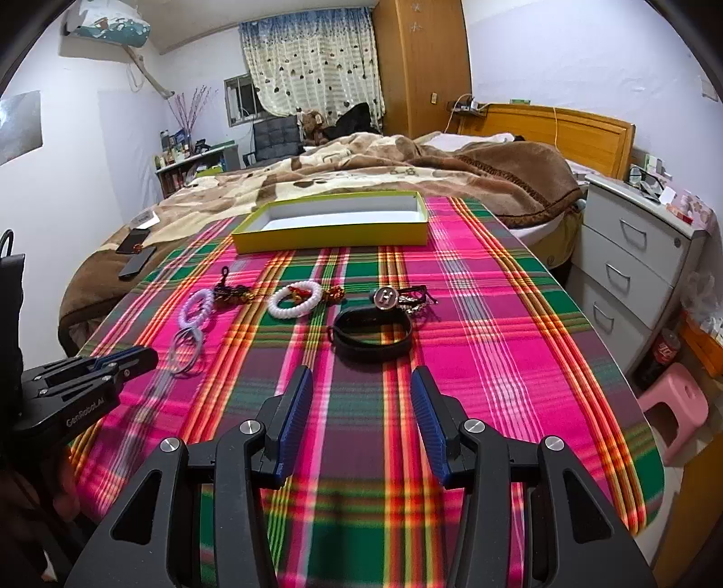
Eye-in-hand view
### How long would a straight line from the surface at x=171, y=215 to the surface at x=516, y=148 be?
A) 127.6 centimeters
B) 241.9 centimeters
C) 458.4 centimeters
A

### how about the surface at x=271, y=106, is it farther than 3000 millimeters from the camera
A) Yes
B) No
B

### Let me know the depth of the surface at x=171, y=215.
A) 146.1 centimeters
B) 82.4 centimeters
B

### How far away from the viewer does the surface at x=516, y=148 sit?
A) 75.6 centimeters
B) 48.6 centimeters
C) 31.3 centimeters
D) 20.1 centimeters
A

